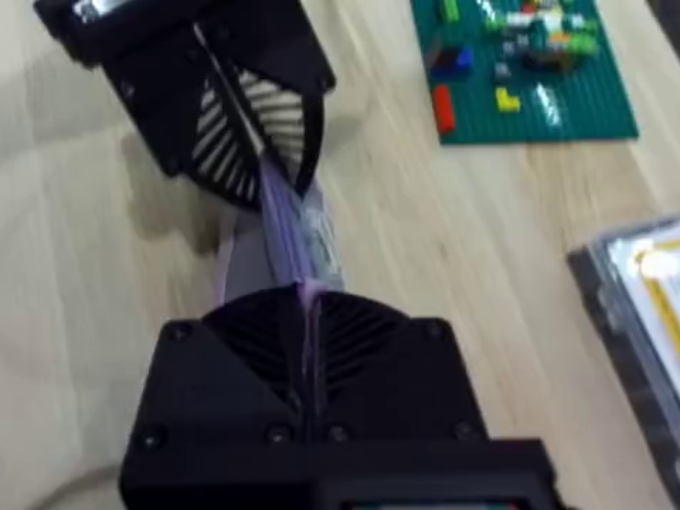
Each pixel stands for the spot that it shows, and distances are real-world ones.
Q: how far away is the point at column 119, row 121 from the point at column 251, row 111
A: About 145 millimeters.
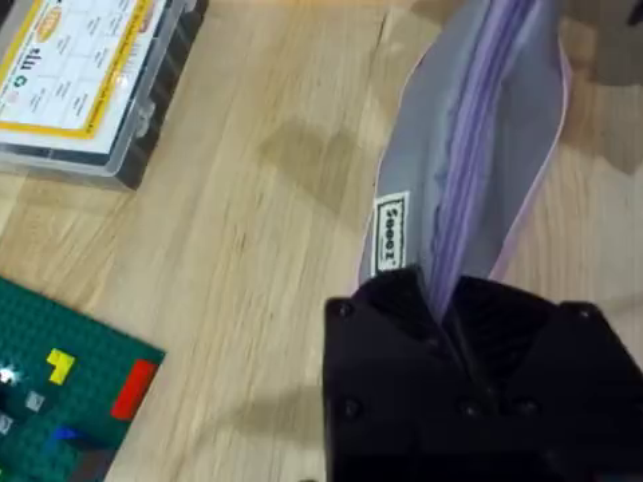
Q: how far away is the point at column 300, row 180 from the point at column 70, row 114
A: About 155 millimeters.
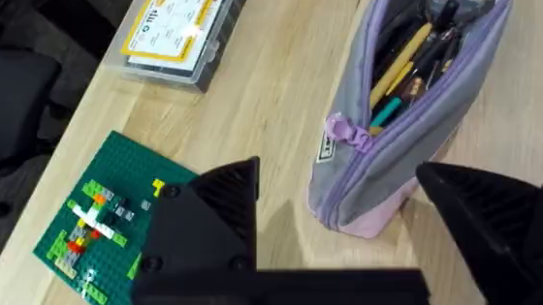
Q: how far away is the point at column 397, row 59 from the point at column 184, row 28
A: About 234 millimeters.
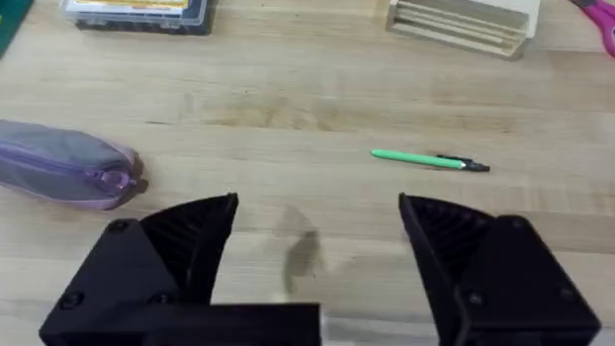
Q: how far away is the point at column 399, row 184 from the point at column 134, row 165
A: About 333 millimeters.
